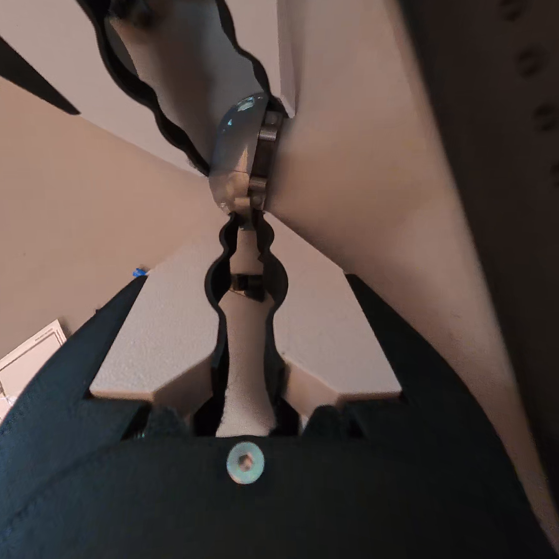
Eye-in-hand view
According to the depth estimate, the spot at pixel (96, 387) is 6.3 cm from the camera.
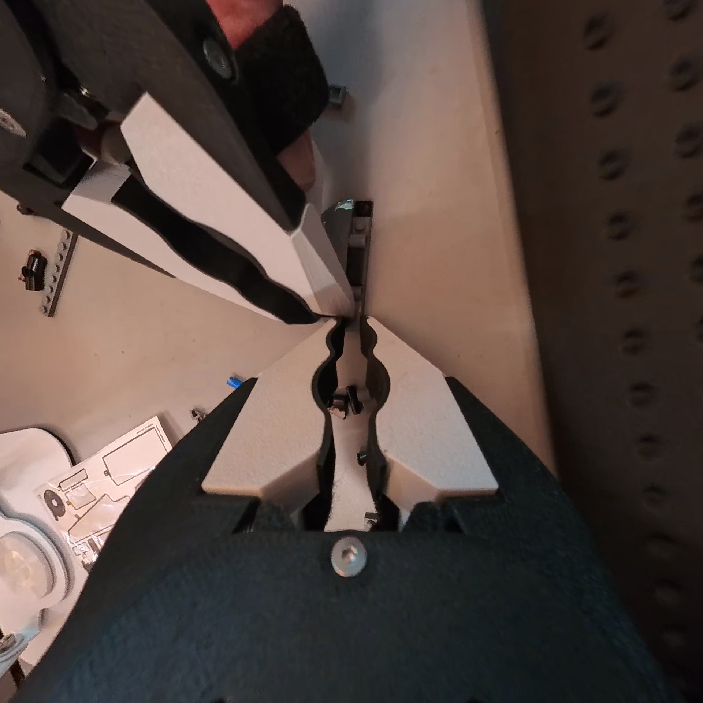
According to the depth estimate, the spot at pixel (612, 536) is 13.2 cm from the camera.
